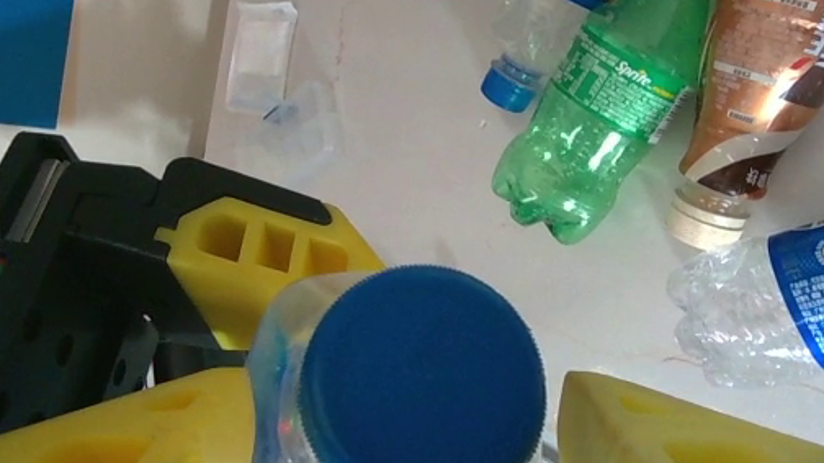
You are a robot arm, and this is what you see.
(1) Ranking the objects by how close they appear to the image's bottom edge, closest first, does the small bottle @ column 801, row 303 rank above the white cap @ column 707, row 229? Format: JSON
Solution: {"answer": "yes"}
(2) Looking at this photo's reflection in a mirror, which side of the picture is the green bottle @ column 626, row 72 on, right or left? Format: JSON
Solution: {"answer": "left"}
(3) With the camera held level facing north, which way from centre lies the white cap @ column 707, row 229, east or west? Format: JSON
Solution: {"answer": "east"}
(4) If the robot must leave behind whichever item appears nearer the top of the photo, which of the green bottle @ column 626, row 72 or the small bottle @ column 801, row 303 does it take? Format: JSON
Solution: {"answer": "the small bottle"}
(5) For the slowest grab of the small bottle @ column 801, row 303, should the gripper parked at the right or left edge of the picture be used? Format: JSON
Solution: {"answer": "left"}
(6) Explaining to a person looking back at the camera: is the green bottle @ column 626, row 72 on their left or right relative to the small bottle @ column 801, row 303? Format: JSON
Solution: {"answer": "right"}
